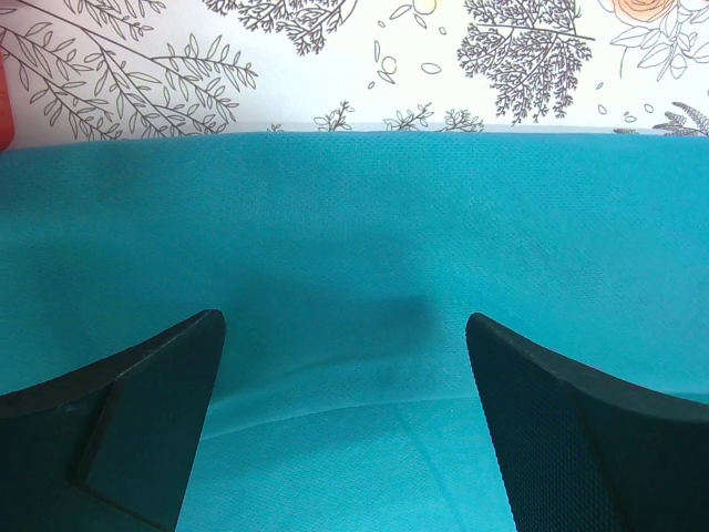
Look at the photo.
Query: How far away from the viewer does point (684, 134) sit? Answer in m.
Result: 0.195 m from the camera.
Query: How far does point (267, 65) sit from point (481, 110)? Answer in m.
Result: That's roughly 0.083 m.
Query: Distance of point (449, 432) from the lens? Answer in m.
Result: The camera is 0.198 m from point (449, 432).
